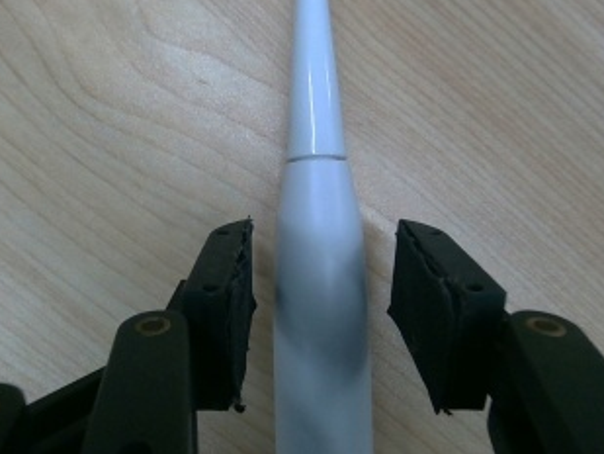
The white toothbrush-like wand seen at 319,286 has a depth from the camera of nine centimetres.
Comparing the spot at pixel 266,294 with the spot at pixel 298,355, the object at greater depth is the spot at pixel 266,294.
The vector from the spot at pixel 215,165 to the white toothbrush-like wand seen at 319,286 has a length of five centimetres.
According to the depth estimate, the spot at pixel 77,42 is twelve centimetres from the camera.
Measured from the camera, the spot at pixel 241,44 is twelve centimetres away.
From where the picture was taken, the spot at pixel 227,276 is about seven centimetres away.
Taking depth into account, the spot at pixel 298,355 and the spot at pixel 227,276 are three centimetres apart.
